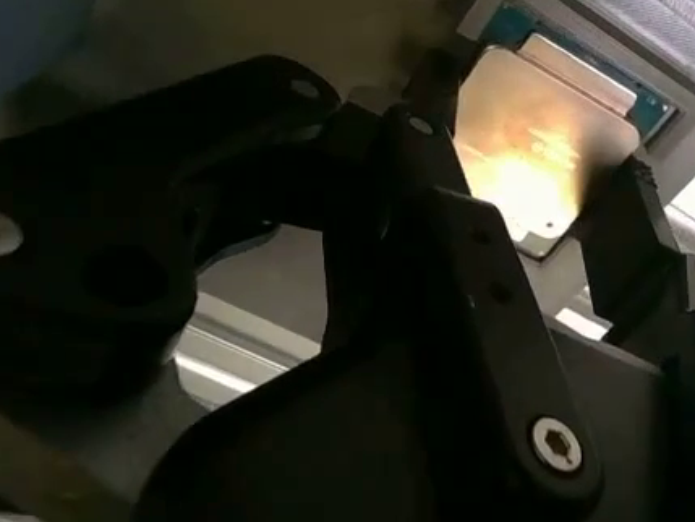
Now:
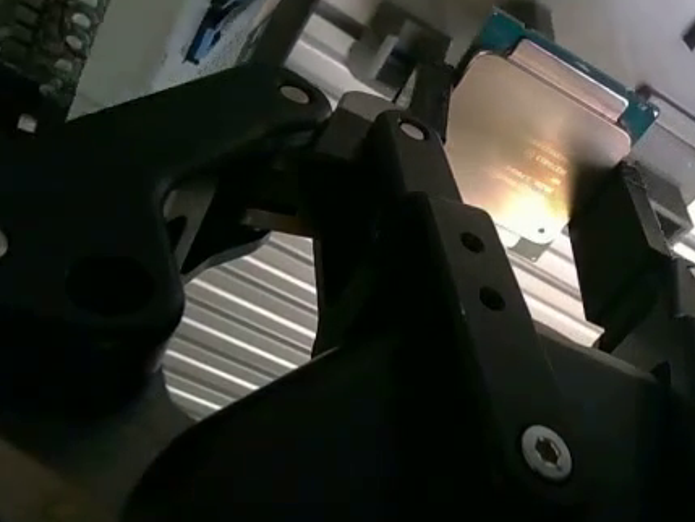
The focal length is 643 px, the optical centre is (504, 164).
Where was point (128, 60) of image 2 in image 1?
out of view
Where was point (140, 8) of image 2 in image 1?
out of view
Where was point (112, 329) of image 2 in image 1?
on the gripper
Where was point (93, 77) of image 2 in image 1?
out of view
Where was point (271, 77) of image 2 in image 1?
on the gripper
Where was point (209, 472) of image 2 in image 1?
on the gripper
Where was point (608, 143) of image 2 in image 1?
moved
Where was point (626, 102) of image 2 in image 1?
moved
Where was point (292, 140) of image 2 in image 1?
on the gripper
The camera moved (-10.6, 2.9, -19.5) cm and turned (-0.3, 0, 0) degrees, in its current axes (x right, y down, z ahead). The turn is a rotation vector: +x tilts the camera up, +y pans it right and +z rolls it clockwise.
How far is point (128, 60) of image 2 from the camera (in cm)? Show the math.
In image 1: out of view, so can't triangulate
Estimated depth ≈ 16.6 cm
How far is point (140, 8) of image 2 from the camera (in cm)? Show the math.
In image 1: out of view, so can't triangulate
Estimated depth ≈ 15.9 cm
